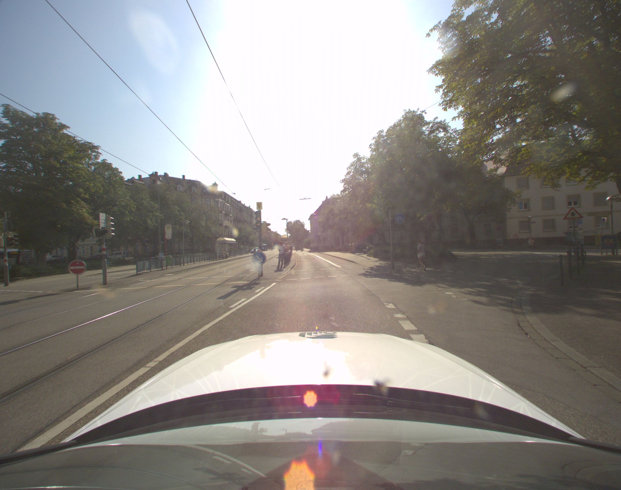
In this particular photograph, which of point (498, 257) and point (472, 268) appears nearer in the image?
point (472, 268)

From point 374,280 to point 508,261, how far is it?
34.5ft

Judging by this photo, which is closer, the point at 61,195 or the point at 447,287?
the point at 447,287

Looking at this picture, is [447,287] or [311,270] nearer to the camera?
[447,287]

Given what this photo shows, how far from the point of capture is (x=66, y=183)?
21533 millimetres

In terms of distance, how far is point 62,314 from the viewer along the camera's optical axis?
587cm

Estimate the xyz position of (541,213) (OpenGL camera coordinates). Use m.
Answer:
(31.33, 4.14, -32.06)

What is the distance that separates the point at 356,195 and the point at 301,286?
48.6 ft

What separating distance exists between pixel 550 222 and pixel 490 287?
1449 inches

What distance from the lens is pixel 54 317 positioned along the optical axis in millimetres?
5637

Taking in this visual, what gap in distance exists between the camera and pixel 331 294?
6898mm

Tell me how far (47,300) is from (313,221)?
60800 millimetres

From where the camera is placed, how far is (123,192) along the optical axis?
2786cm

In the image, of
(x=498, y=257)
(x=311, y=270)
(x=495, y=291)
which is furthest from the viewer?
(x=498, y=257)

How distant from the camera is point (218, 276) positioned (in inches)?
503

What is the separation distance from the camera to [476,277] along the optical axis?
903 cm

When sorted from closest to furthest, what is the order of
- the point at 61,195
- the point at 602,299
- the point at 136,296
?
the point at 602,299, the point at 136,296, the point at 61,195

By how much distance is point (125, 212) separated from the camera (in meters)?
25.2

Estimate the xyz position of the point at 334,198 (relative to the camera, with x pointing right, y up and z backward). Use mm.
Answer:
(5091, 11383, -58916)

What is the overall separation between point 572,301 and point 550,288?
180 cm

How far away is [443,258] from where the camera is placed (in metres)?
17.5

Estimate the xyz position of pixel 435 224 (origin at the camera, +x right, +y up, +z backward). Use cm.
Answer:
(2453, 377, -4735)

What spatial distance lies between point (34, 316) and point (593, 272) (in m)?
17.6
